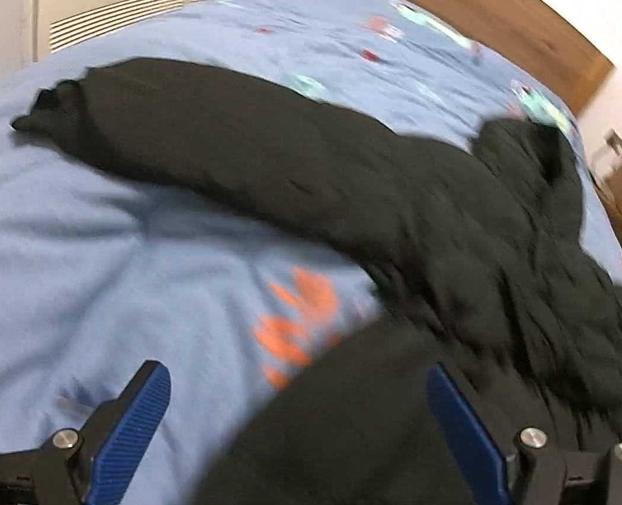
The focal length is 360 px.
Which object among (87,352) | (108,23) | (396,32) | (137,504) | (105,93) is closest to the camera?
(137,504)

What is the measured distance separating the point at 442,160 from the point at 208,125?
0.953 ft

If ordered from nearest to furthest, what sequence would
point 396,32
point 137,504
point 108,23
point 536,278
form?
point 137,504 < point 536,278 < point 108,23 < point 396,32

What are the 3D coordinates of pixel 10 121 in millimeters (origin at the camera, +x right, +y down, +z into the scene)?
(-296, -135, 250)

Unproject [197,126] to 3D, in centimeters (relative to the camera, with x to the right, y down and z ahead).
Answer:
(-9.3, -10.5, 27.9)

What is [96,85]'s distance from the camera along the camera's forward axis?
0.807 ft

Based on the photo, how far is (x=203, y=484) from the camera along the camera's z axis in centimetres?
15.3

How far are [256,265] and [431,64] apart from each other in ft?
3.162

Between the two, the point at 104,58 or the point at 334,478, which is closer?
the point at 334,478

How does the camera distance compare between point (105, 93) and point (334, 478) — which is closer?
point (334, 478)

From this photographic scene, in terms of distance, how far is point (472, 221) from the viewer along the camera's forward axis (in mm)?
377

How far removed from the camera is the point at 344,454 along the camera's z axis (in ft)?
0.590

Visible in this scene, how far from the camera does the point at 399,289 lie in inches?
11.55

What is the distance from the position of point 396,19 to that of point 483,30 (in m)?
0.684

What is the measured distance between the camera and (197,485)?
0.599 ft

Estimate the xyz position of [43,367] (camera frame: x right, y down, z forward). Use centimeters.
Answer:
(-17.4, 7.4, 18.1)

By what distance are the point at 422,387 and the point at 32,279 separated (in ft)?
0.903

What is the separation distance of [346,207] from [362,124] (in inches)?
6.01

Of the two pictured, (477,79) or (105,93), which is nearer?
(105,93)

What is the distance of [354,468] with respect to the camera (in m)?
0.179

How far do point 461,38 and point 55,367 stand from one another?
1.497 meters

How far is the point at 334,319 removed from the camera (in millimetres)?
272

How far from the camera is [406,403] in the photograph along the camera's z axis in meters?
0.213
